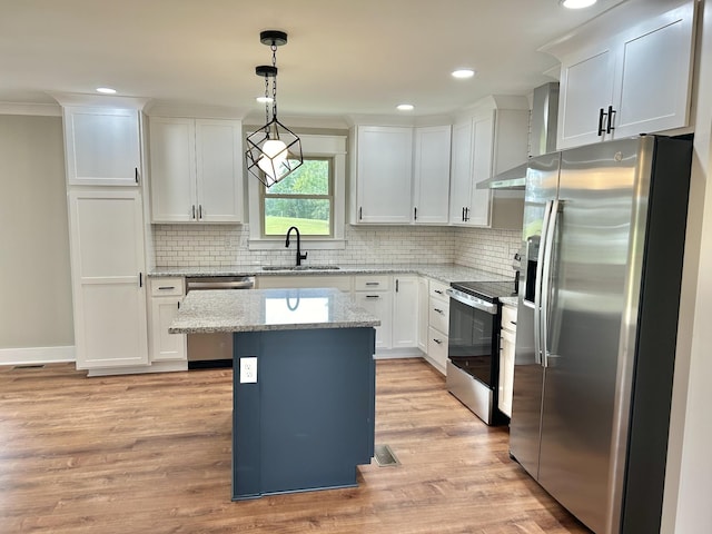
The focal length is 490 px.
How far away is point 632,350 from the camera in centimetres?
203

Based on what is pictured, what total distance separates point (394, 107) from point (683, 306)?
316 cm

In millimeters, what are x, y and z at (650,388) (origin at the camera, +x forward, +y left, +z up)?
(2068, -1244, -515)

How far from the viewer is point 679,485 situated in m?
2.05

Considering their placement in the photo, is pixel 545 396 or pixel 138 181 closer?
pixel 545 396

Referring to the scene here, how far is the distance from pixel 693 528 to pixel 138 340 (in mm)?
4194

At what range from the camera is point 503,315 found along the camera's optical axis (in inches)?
132

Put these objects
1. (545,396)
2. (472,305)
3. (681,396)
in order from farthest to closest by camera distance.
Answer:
1. (472,305)
2. (545,396)
3. (681,396)

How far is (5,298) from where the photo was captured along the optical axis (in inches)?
186

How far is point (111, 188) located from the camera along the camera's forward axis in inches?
169

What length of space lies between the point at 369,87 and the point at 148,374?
3.24 meters

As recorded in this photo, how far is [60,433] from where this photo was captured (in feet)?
10.8

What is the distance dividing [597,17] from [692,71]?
0.58m

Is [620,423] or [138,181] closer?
[620,423]

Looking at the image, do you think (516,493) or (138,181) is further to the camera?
(138,181)

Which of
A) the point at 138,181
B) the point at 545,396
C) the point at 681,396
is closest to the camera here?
the point at 681,396

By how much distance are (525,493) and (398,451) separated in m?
0.79

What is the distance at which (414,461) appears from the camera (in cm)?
299

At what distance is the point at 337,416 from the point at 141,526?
1074 mm

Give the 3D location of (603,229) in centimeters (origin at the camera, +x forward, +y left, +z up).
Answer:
(214, -109, 16)

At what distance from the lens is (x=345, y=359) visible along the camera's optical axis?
2.67 meters

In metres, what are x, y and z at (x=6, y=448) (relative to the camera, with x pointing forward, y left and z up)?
(3.08, 2.21, -1.15)

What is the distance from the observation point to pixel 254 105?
14.8ft
